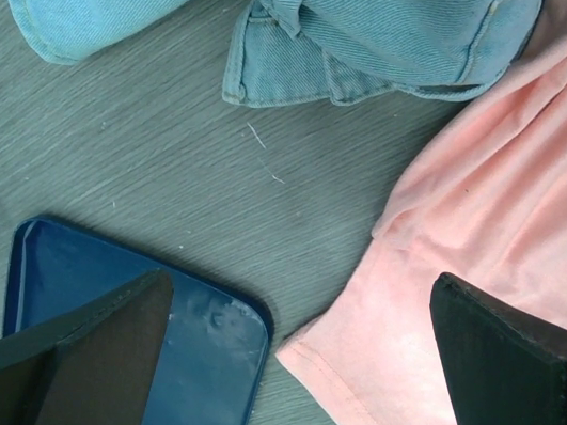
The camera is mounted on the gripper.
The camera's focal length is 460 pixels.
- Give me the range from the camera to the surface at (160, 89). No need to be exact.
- 268 mm
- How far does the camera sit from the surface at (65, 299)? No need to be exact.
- 324 mm
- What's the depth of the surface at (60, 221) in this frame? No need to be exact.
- 311 mm
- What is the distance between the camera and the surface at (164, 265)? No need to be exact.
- 291 mm
